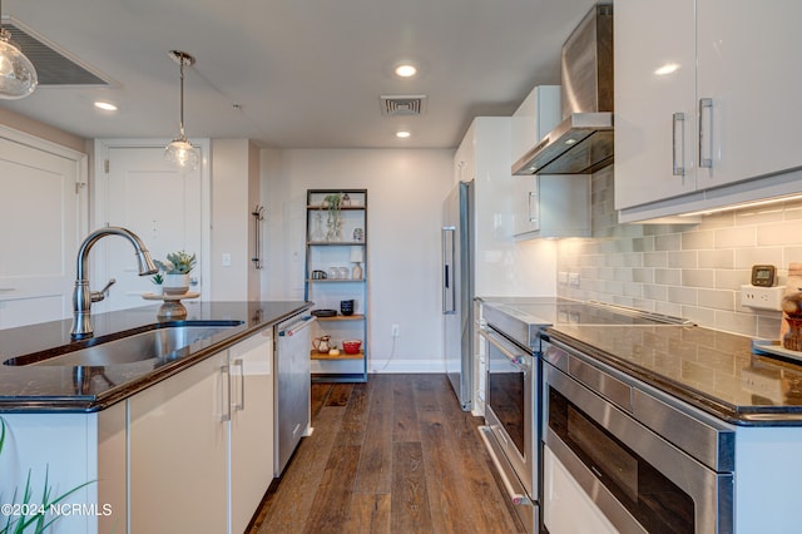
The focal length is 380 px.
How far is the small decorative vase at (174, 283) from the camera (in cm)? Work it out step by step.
Edge pixels: (162, 284), (189, 284)
True span ≈ 14.0 cm
Apparent span = 189 - 162 = 27 px
Depth = focal length × true span / apparent span = 380 × 14.0 / 27 = 197.0 cm
